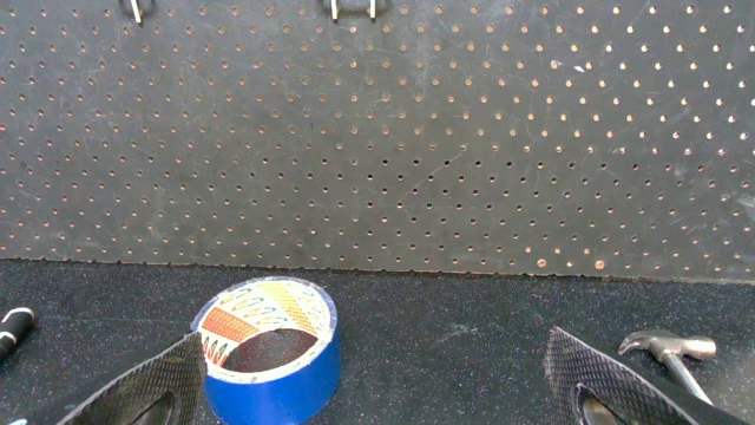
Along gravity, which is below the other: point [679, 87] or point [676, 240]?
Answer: point [676, 240]
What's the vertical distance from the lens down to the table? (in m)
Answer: 0.231
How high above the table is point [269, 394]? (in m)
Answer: 0.038
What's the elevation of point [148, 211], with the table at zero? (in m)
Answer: 0.053
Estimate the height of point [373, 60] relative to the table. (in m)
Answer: 0.178
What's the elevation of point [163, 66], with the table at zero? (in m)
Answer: 0.175
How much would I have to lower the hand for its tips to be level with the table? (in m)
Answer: 0.153
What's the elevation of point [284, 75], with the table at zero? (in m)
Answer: 0.168
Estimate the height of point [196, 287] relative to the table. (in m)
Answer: 0.000
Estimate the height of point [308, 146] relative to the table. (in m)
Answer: 0.113
